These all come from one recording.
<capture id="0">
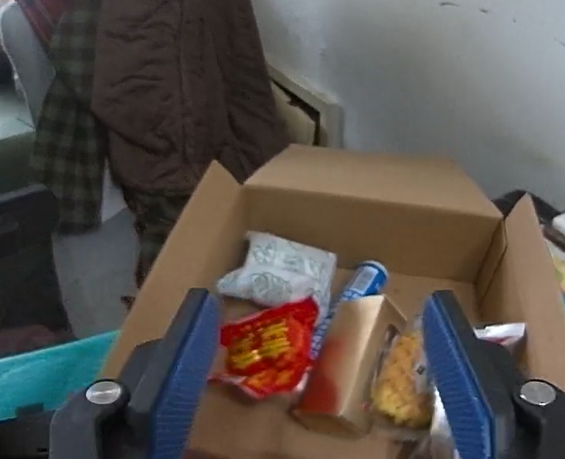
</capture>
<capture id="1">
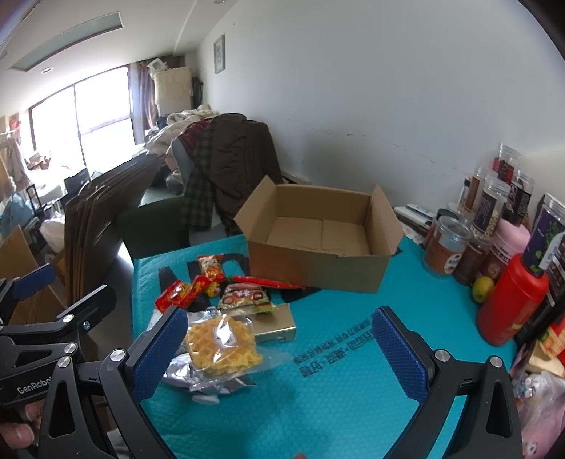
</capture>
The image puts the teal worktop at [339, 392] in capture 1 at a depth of 8.6 inches.
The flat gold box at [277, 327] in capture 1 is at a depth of 10.5 inches.
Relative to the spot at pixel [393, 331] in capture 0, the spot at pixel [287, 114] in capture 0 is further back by 26.8 inches.
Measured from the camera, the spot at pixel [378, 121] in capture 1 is 24.4 inches away.
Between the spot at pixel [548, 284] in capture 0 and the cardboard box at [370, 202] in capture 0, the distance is 6.5 inches.
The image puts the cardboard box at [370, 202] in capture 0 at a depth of 15.5 inches.
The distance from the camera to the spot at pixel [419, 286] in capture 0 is 16.9 inches.
